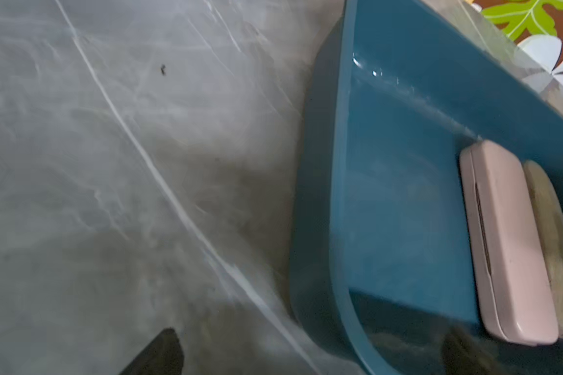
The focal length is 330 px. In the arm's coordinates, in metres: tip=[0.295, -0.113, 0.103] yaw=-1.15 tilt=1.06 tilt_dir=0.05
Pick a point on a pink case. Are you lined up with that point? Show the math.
Pink case: pixel (514, 291)
Going straight down, the gripper lands at: (210, 348)
Error right in the picture ≈ 0.223 m
Error up in the picture ≈ 0.036 m
Picture right, in the arm's axes = (cos(yaw), sin(yaw)) = (cos(-1.15), sin(-1.15)) = (0.408, -0.913)
Picture up, in the arm's axes = (-sin(yaw), cos(yaw)) = (0.913, 0.408)
Move = error right × picture right + error up × picture up = 0.223 × (0.408, -0.913) + 0.036 × (0.913, 0.408) = (0.124, -0.189) m
Target = tip + move = (0.295, -0.113) + (0.124, -0.189) = (0.419, -0.302) m
Distance to move = √(0.124² + (-0.189)²) = 0.226 m
Lined up (within 0.02 m)? 0.226 ≥ 0.02, so no
